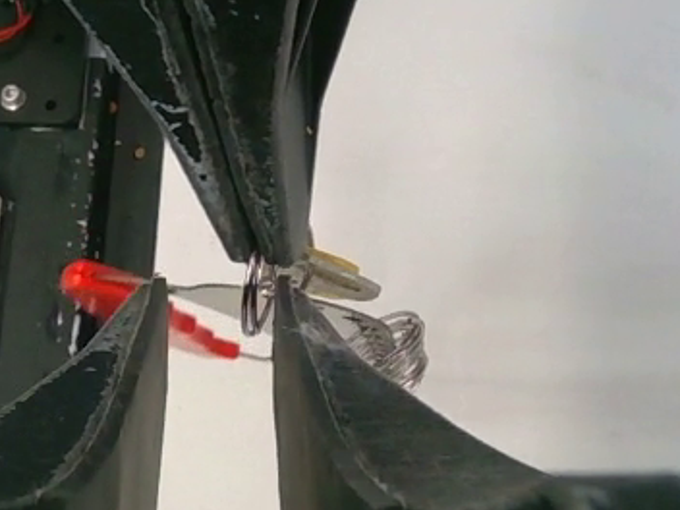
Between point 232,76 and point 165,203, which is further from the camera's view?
point 165,203

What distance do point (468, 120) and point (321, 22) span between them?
32.7 cm

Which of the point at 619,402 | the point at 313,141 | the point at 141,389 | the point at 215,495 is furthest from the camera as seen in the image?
the point at 619,402

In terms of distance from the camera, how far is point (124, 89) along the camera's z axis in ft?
1.49

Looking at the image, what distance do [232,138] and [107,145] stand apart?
1.115 feet

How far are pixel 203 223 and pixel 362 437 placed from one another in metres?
0.36

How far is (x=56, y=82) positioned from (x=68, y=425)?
389 mm

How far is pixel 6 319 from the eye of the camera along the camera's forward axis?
0.41 metres

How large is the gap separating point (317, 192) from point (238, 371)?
0.337ft

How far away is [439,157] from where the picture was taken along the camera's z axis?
0.45 meters

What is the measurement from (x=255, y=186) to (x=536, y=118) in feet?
1.18

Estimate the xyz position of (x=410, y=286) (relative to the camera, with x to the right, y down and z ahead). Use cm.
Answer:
(3.4, 1.6, 43.7)

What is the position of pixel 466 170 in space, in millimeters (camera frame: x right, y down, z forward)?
(65, -45, 453)

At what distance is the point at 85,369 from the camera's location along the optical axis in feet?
0.32

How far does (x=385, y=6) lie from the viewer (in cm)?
47.0

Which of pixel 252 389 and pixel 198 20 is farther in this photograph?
pixel 252 389

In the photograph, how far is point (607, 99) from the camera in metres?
0.47

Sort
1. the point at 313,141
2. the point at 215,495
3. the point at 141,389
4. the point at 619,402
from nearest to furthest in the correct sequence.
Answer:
1. the point at 141,389
2. the point at 313,141
3. the point at 215,495
4. the point at 619,402

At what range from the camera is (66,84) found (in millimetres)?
433

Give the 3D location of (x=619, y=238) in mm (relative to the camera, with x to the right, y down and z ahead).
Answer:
(142, -9, 452)

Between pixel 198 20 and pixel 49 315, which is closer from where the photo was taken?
pixel 198 20

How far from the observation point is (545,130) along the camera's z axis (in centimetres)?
46.2

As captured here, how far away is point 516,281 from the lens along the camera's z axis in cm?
44.3
